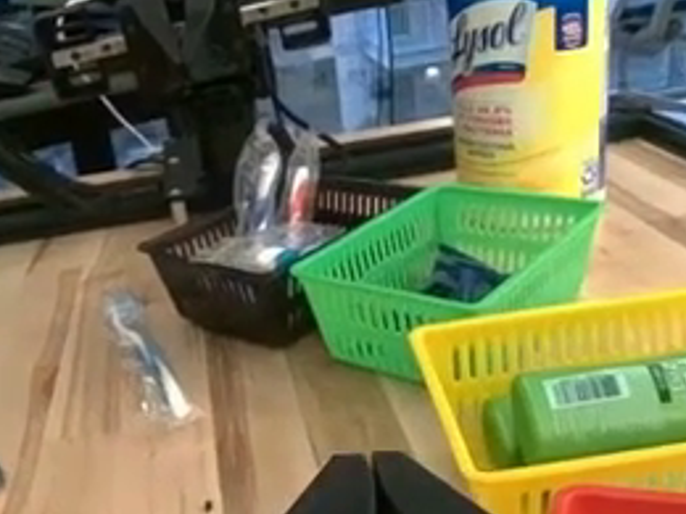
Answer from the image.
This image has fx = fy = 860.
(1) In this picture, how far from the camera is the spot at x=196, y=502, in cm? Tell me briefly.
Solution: The spot at x=196, y=502 has a depth from the camera of 37.4 cm.
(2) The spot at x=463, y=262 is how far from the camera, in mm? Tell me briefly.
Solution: The spot at x=463, y=262 has a depth from the camera of 540 mm.
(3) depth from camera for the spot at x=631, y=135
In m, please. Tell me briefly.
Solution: The spot at x=631, y=135 has a depth from the camera of 0.827 m.
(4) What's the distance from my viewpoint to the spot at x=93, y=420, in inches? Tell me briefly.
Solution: Measured from the camera, the spot at x=93, y=420 is 17.6 in away.
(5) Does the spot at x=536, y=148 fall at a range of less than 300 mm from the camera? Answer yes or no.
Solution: no
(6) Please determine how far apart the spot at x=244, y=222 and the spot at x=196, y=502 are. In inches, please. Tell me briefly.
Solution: The distance of the spot at x=244, y=222 from the spot at x=196, y=502 is about 9.4 in.
